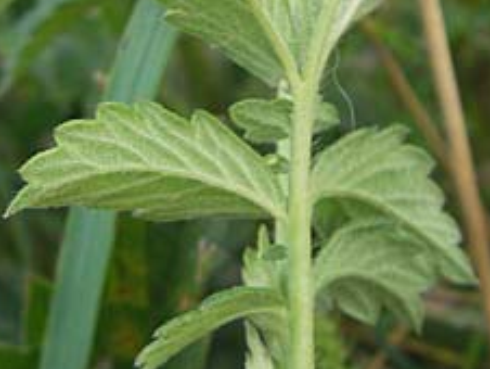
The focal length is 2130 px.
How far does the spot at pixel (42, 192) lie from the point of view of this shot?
22.1 cm
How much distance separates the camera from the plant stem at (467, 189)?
32.3 cm
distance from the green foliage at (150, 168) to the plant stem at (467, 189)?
10.6 cm
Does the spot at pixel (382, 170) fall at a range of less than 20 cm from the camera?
Nope
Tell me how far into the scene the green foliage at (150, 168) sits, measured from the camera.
22.6 cm
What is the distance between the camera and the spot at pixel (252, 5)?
22.9 cm
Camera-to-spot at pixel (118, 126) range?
22.5 cm
